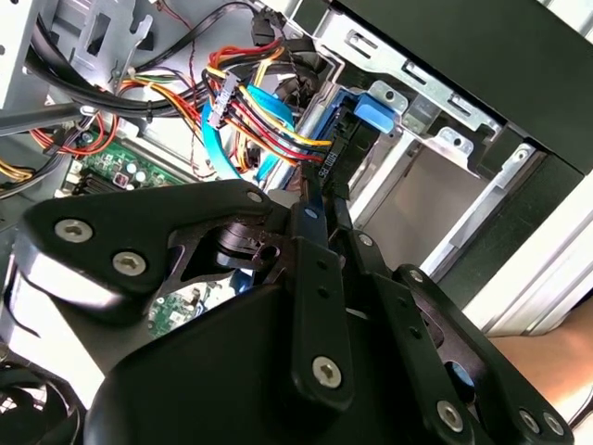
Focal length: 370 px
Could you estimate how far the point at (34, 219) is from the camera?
6.8 cm
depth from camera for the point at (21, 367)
33.7 cm
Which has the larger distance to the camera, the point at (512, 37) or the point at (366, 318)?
The point at (512, 37)
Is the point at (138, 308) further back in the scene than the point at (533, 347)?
No
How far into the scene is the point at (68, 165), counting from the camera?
32.2 cm
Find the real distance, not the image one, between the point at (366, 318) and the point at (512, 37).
11.6 cm
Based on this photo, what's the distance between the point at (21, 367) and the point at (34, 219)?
36.5 cm
